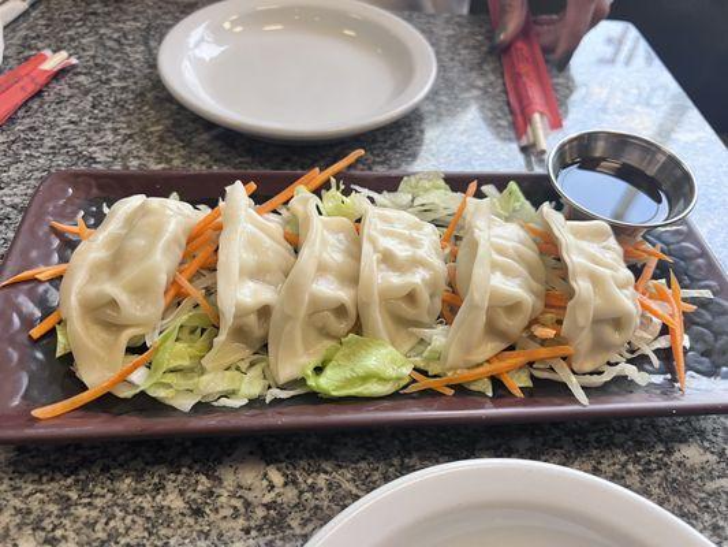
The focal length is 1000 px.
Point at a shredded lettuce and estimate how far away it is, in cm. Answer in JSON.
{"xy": [358, 369], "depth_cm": 36.4}
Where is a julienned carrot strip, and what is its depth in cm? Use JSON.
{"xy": [489, 369], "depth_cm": 37.3}
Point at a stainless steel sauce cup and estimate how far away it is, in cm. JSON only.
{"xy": [633, 157], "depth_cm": 45.9}
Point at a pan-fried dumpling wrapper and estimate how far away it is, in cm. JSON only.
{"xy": [122, 282], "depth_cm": 36.8}
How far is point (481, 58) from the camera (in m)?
0.596
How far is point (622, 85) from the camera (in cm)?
58.8
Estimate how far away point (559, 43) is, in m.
0.582
